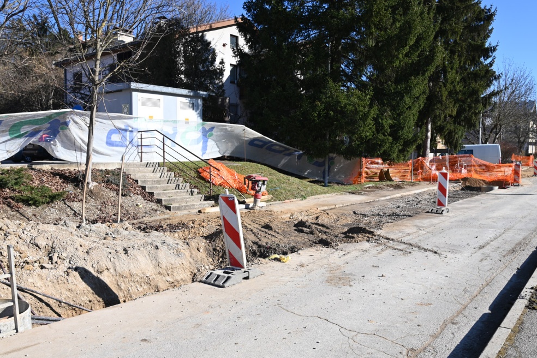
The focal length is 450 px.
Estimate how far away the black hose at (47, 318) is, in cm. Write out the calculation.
Edge pixels: (31, 317), (62, 319)
Actual size ~ 38.8 cm
Size in the image = sqrt((62 - 31)**2 + (319 - 317)**2) = 31 px
Depth = focal length * actual size / size in the image = 450 * 38.8 / 31 = 563.2 cm
